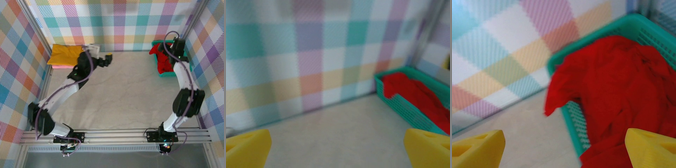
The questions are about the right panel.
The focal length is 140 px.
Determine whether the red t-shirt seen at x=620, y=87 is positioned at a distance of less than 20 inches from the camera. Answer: yes
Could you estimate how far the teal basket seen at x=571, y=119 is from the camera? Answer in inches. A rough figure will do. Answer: 11
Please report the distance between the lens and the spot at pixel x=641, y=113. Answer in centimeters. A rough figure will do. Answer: 27
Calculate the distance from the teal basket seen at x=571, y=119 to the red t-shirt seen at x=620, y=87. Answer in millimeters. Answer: 132
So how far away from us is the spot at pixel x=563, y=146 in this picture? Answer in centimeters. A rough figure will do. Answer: 34
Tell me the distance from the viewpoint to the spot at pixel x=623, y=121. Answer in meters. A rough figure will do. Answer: 0.26
